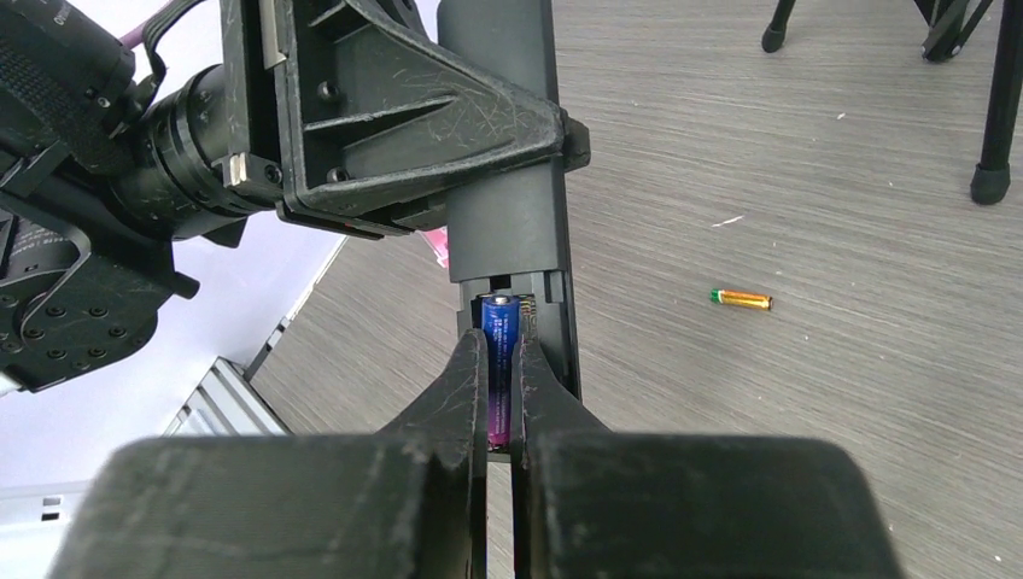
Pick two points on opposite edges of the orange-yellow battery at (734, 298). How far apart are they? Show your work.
True span ≈ 4.3 cm
Edges: (710, 295), (771, 303)
Span in the image = sqrt((771 - 710)^2 + (303 - 295)^2) = 62 px
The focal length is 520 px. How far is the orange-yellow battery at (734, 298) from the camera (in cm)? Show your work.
Distance = focal length * true span / span in the image = 520 * 4.3 / 62 = 36.1 cm
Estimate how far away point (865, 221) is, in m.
0.37
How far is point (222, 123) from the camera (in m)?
0.18
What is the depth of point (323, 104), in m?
0.17
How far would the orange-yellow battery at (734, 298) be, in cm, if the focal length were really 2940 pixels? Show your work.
Distance = focal length * true span / span in the image = 2940 * 4.3 / 62 = 203.9 cm
